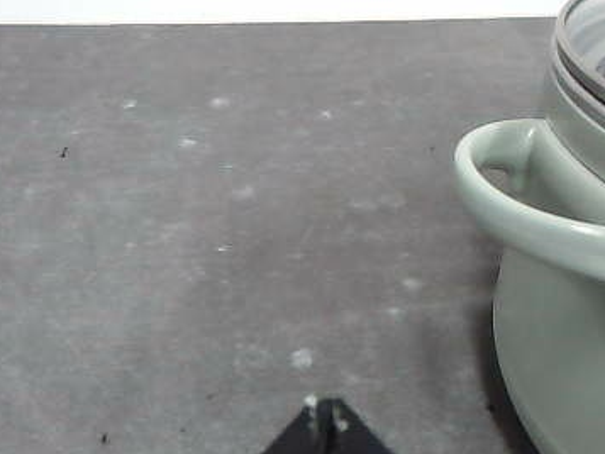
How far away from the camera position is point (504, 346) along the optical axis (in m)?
0.262

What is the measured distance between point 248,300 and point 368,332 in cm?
6.0

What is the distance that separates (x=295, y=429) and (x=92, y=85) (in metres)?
0.535

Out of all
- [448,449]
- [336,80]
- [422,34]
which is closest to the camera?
[448,449]

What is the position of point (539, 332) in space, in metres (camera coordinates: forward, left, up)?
(0.232, -0.072, -0.032)

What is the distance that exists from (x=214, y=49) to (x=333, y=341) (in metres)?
0.413

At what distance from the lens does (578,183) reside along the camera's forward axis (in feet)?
0.653

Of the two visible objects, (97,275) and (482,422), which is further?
(97,275)

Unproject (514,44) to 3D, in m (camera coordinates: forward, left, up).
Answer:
(0.683, -0.186, 0.160)

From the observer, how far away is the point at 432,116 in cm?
54.6

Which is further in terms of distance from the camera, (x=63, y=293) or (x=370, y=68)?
(x=370, y=68)

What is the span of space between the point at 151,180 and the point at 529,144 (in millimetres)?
287

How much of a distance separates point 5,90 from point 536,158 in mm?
483

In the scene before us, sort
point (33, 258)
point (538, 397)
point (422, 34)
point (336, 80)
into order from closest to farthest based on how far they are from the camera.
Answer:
point (538, 397), point (33, 258), point (336, 80), point (422, 34)

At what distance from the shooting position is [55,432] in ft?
0.940

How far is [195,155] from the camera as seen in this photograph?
1.627 ft

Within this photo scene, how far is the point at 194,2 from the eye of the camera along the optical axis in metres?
0.752

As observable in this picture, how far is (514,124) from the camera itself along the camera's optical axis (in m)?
0.228

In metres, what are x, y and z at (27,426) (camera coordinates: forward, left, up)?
(0.290, 0.103, -0.075)

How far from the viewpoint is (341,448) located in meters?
0.108

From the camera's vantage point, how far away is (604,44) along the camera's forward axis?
26.7 centimetres

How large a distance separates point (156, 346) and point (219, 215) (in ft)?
0.374
